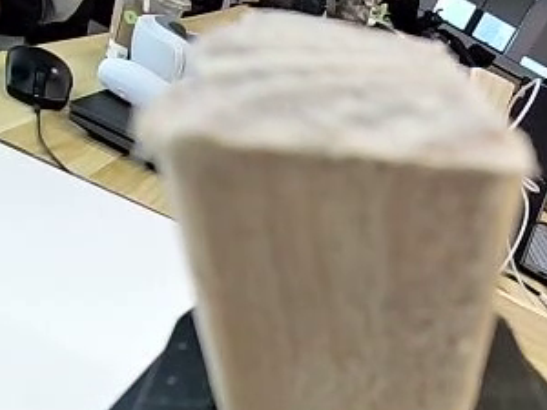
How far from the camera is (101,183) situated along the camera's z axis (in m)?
0.516

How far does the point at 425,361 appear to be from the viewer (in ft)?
0.170

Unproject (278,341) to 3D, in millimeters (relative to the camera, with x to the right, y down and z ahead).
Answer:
(0, 13, 53)

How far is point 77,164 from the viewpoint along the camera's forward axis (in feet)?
1.724

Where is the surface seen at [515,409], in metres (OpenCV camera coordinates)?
(0.026, 0.022, 0.055)

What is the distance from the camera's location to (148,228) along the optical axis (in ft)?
1.524

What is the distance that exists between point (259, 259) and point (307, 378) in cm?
1.3

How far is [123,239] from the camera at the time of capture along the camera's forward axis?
1.433 feet

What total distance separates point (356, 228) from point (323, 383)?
0.054 ft

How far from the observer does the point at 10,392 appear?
11.01 inches

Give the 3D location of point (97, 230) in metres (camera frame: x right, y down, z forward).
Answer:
(-0.130, 0.021, 0.436)

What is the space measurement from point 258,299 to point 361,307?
10 millimetres

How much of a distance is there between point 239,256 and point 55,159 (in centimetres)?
50.2

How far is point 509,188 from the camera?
47 millimetres

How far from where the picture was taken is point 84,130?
0.590 metres

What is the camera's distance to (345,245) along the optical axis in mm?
50
